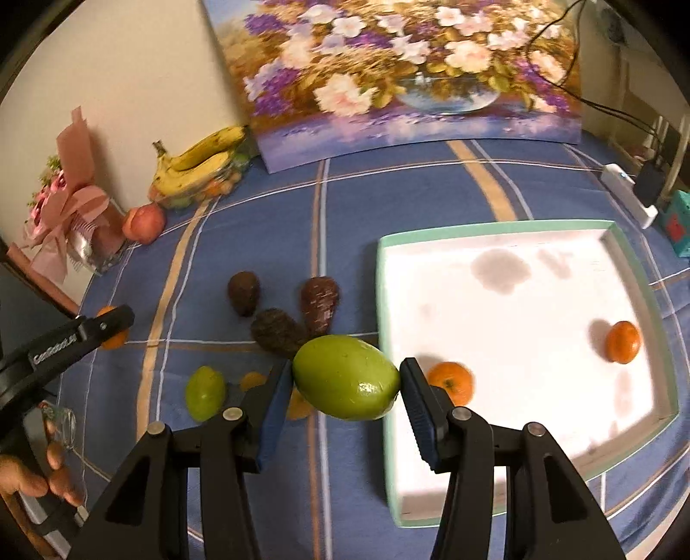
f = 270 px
### I need the smooth green oval fruit at (x=343, y=376) at the small orange at (x=449, y=376). Do I move it left or right in the picture?
(A) right
(B) left
(A) right

### From this view, does the smooth green oval fruit at (x=343, y=376) appear narrower than 0.1 m?
(A) No
(B) Yes
(B) Yes

